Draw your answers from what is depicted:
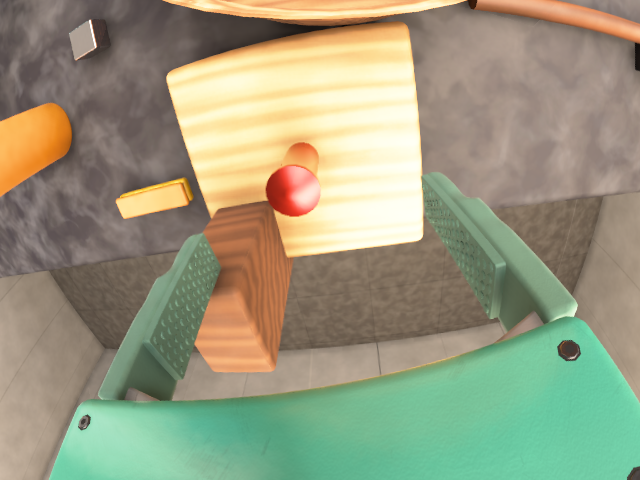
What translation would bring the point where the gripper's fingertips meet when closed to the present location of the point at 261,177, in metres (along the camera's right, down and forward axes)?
(-0.037, -0.035, 0.065)

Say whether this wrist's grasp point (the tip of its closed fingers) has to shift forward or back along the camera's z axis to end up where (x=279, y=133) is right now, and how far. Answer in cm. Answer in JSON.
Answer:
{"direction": "forward", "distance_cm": 4.8}

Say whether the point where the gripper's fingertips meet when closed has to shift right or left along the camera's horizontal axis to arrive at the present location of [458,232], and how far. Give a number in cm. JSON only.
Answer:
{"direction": "right", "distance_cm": 5.0}

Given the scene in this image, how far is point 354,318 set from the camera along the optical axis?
5.097ft

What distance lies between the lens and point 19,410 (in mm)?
1015

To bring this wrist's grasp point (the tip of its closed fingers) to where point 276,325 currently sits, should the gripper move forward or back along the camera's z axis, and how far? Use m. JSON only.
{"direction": "forward", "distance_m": 0.046}

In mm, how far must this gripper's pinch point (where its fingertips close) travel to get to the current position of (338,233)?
89

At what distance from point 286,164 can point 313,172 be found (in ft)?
0.046

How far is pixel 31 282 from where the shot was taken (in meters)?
1.345

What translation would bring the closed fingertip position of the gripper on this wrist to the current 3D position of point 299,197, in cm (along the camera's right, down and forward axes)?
(-0.7, -1.4, 0.9)

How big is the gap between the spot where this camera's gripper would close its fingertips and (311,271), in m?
1.259

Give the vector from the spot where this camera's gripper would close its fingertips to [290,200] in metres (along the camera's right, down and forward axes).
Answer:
(-0.012, -0.012, 0.010)

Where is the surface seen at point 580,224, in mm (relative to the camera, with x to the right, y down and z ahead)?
(1301, -77, 1202)

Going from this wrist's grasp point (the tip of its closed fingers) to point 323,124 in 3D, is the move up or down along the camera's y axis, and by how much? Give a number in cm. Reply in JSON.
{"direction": "up", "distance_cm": 6.5}

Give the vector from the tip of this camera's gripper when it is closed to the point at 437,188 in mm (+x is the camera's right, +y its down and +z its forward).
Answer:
(50, -13, -26)

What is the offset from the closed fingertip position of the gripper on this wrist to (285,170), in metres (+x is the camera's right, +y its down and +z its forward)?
(-0.014, -0.026, 0.004)

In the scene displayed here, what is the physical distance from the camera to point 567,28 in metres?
0.166

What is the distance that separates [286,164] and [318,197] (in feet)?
0.075

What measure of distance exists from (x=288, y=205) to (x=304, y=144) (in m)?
0.055

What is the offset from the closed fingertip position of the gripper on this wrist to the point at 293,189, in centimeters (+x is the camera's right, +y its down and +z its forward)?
(-1.0, -1.7, 0.6)
